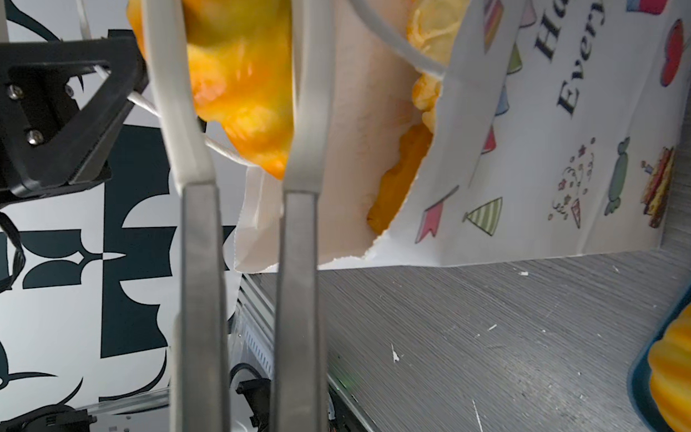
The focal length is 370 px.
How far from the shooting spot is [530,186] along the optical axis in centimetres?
18.7

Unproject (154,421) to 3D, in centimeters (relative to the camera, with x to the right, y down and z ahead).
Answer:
(-21.7, 22.1, 37.7)

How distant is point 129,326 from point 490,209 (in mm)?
695

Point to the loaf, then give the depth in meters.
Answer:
(233, 17), 0.086 meters

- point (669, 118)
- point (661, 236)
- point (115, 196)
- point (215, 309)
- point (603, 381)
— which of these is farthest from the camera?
point (115, 196)

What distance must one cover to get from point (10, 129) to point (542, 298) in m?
0.399

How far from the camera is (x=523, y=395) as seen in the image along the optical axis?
376mm

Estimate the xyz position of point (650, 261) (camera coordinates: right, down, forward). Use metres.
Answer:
(0.203, 0.032, 0.319)

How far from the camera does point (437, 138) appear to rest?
0.442 ft

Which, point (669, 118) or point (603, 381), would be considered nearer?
point (669, 118)

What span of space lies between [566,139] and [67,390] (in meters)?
0.823

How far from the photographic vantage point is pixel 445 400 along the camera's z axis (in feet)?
1.410

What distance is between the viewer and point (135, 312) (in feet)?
2.090

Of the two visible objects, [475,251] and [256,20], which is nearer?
[256,20]

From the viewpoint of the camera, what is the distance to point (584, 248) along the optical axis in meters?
0.240

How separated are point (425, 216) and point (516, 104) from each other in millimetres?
56

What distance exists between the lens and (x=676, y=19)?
233 mm

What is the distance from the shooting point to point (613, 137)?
0.223m
